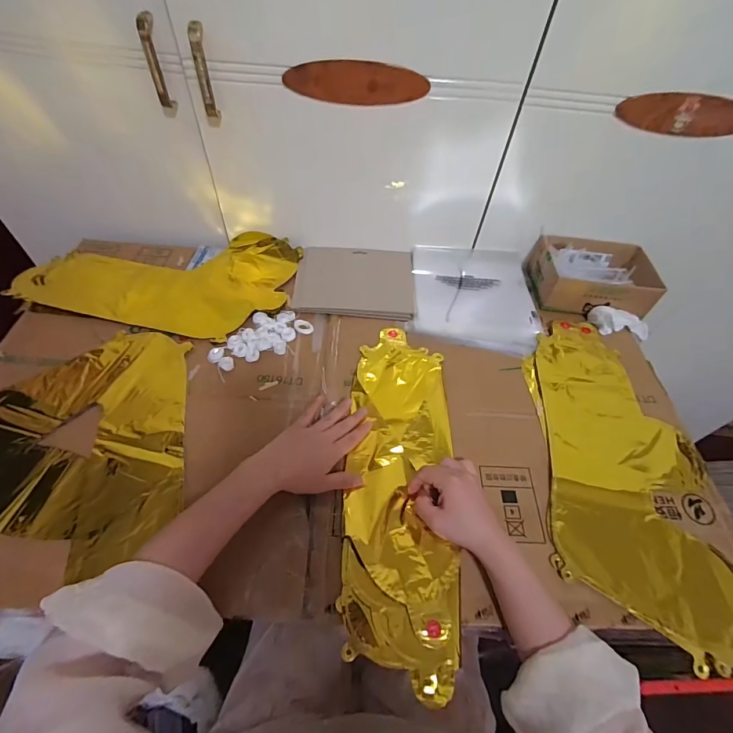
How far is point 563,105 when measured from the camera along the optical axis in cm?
56.9

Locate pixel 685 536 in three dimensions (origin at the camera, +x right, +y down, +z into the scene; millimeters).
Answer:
(392, 208, 473)

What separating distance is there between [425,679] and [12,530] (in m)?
0.45

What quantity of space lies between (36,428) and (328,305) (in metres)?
0.43

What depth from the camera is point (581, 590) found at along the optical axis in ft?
1.39

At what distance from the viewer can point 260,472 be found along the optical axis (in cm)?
42.0

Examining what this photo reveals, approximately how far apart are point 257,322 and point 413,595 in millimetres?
431

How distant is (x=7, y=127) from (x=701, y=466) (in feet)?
3.98

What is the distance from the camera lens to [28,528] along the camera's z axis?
0.41m

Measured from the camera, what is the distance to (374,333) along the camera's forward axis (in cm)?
61.8

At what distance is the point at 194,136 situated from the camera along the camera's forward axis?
1.951 ft

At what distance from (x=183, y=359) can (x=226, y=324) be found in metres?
0.09

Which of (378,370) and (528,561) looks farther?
(378,370)

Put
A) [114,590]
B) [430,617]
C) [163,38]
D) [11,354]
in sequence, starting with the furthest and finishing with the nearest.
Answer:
[11,354] > [163,38] > [430,617] > [114,590]

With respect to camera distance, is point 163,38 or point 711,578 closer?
point 711,578

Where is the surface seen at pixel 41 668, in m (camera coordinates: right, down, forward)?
(-0.216, 0.201, 0.256)

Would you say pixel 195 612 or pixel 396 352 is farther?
pixel 396 352

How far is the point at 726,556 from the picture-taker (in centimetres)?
45.7

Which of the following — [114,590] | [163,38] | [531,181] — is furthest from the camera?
[531,181]

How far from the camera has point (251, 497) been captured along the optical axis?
400 millimetres

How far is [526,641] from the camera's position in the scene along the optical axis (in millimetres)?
370

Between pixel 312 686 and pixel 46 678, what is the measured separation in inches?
11.42

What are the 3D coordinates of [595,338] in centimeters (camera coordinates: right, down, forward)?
(38.1, -4.7, 64.1)
